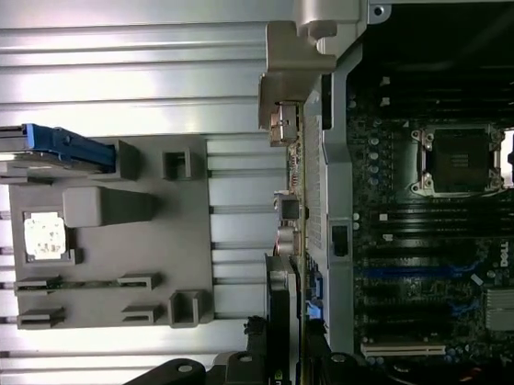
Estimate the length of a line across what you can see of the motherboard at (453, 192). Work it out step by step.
Physical span: about 30.7 cm
Opposite edges: (453, 71), (453, 362)
Apparent span = 362 - 71 = 291 px
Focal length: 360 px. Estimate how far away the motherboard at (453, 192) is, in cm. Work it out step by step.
Depth = focal length * physical span / apparent span = 360 * 30.7 / 291 = 38.0 cm
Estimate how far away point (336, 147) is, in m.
0.240
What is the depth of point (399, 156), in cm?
37.6
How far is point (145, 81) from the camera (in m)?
0.391
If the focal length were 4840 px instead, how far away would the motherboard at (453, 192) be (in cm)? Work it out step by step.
Depth = focal length * physical span / apparent span = 4840 * 30.7 / 291 = 510.6 cm
